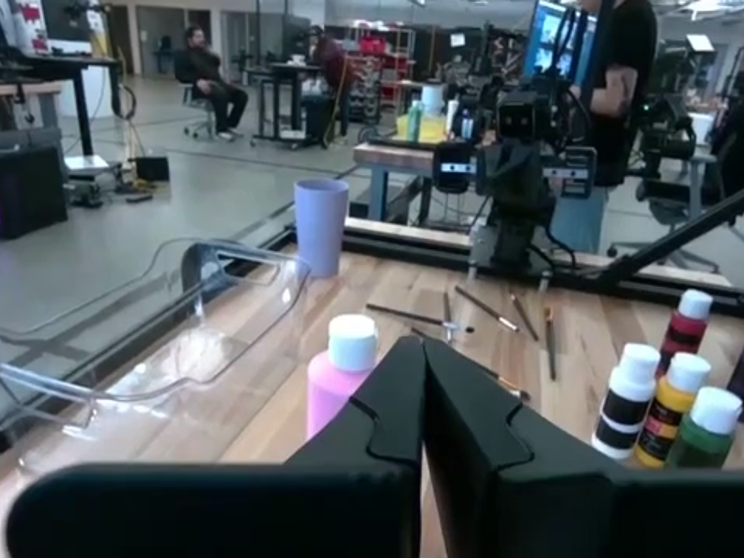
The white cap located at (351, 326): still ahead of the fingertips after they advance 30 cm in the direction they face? No.
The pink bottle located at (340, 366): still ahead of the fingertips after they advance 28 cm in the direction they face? No.
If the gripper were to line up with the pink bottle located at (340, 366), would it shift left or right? Left.
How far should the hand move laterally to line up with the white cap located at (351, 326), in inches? Left: 1 in.
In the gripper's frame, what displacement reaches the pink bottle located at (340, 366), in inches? Left: 1 in, down: 3 in, forward: 6 in.
